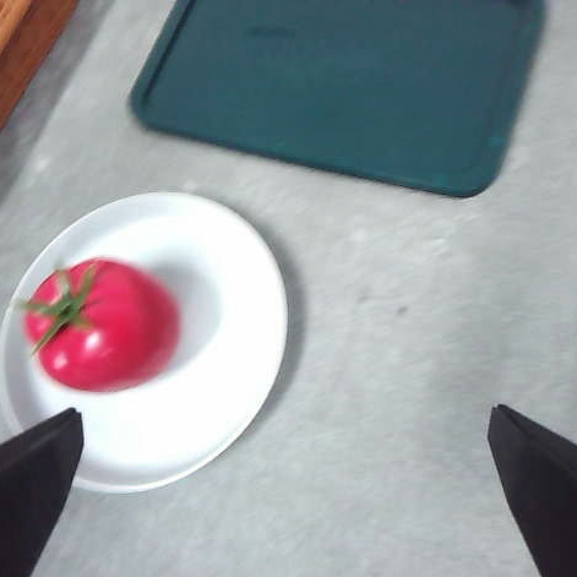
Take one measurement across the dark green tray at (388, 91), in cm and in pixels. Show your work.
Physical size ≈ 26.7 cm
Opposite edges: (131, 98), (520, 98)
Apparent size = 520 − 131 = 389 px
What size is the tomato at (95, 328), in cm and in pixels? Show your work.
Physical size ≈ 7.6 cm
Opposite edges: (39, 357), (168, 292)
Apparent size = √((168 − 39)² + (357 − 292)²) = 144 px
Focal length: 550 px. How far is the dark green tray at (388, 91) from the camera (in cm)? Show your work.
Depth = focal length × physical size ÷ apparent size = 550 × 26.7 ÷ 389 = 37.8 cm
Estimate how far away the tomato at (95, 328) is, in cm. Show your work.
Depth = focal length × physical size ÷ apparent size = 550 × 7.6 ÷ 144 = 29.0 cm
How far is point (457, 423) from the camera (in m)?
0.294
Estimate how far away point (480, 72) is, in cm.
35.6
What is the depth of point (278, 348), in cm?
31.4
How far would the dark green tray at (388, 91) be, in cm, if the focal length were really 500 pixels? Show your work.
Depth = focal length × physical size ÷ apparent size = 500 × 26.7 ÷ 389 = 34.3 cm
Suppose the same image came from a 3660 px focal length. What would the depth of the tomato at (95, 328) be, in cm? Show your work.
Depth = focal length × physical size ÷ apparent size = 3660 × 7.6 ÷ 144 = 193.2 cm
